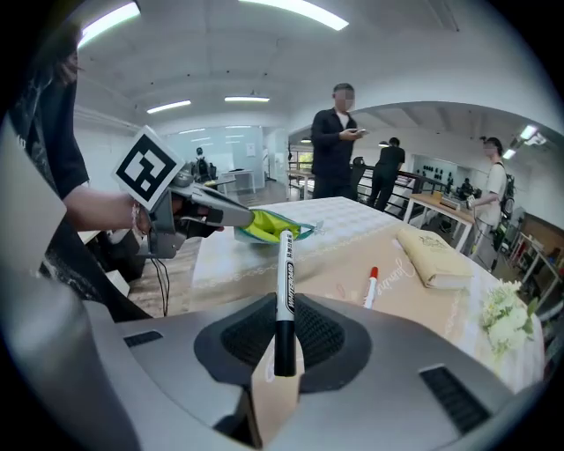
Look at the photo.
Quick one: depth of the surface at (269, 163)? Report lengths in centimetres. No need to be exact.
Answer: Around 519 centimetres.
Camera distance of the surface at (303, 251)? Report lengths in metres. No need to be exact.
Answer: Somewhere near 0.33 metres.
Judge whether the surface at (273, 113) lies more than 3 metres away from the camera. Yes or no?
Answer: yes
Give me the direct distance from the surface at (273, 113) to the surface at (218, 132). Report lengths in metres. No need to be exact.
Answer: Estimated: 2.06 metres.
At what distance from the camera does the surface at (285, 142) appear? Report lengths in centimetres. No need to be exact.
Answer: That's 436 centimetres.
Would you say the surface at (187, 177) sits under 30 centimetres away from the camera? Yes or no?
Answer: yes
